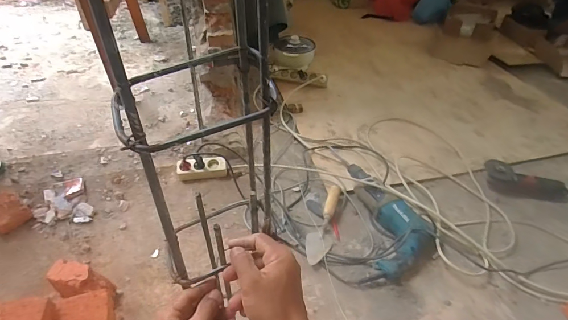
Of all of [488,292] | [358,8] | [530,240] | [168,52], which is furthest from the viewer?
[358,8]

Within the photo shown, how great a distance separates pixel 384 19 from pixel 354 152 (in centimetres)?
124.7

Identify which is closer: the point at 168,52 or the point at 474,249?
the point at 474,249

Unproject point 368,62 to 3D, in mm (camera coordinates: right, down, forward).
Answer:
(404, -467, 1693)

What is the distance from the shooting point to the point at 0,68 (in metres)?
1.583

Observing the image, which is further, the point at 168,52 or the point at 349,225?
the point at 168,52

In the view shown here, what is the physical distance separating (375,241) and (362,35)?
4.394 feet

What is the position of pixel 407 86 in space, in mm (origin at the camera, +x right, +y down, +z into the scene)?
(540, -323, 1550)

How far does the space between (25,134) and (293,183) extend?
96.0cm

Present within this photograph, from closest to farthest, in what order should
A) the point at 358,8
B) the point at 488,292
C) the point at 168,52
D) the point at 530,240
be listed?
1. the point at 488,292
2. the point at 530,240
3. the point at 168,52
4. the point at 358,8

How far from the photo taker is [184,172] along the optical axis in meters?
1.118

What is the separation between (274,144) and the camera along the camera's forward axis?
4.136 feet

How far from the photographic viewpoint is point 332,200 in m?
1.039

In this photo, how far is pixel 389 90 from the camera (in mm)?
1522

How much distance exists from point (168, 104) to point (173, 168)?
0.363m

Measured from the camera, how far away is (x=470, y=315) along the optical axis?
0.858m

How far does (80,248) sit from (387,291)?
2.672ft

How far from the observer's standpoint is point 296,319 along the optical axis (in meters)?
0.366

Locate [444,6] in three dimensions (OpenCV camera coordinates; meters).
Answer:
(0.957, -0.916, 2.113)

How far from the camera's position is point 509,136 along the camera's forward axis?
1351mm

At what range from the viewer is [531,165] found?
4.064 feet

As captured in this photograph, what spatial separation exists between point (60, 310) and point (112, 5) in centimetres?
96.1

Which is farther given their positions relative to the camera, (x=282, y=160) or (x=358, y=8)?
(x=358, y=8)
